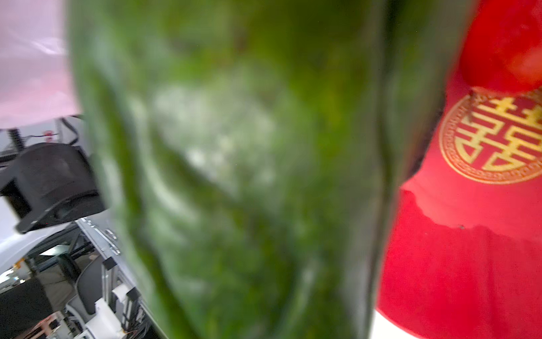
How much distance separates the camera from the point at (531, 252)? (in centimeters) 14.3 cm
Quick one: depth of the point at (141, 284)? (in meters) 0.068 m
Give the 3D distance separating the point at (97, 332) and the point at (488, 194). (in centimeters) 106.4 cm
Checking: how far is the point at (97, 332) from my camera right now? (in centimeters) 76.7 cm
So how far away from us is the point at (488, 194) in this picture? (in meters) 0.147 m
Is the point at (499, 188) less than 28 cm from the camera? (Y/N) Y
